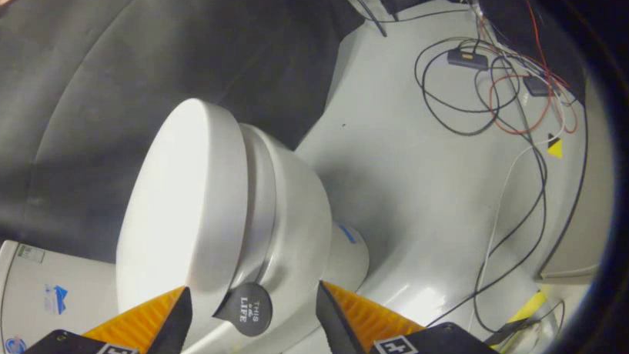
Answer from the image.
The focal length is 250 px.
[request] Guess how far the black cloth wall at <100, 78> is from the lens.
[reply] 38.7 centimetres
[request] The grey floor at <409, 178> is further than the point at <105, 334> by how much?
[reply] 53.5 centimetres
[request] The point at <302, 41> is further than the point at <412, 281> by how much?
[reply] 19.4 centimetres
[request] Give an estimate of the distance between the black cloth wall at <100, 78> and the grey floor at <409, 178>.
[reply] 78.8 centimetres
[request] For this image, determine the depth of the point at <128, 71>.
[reply] 42.4 centimetres
[request] What's the camera depth reading for the point at <88, 80>?
[reply] 36.8 centimetres
[request] please estimate depth for the point at <125, 90>
[reply] 44.5 centimetres
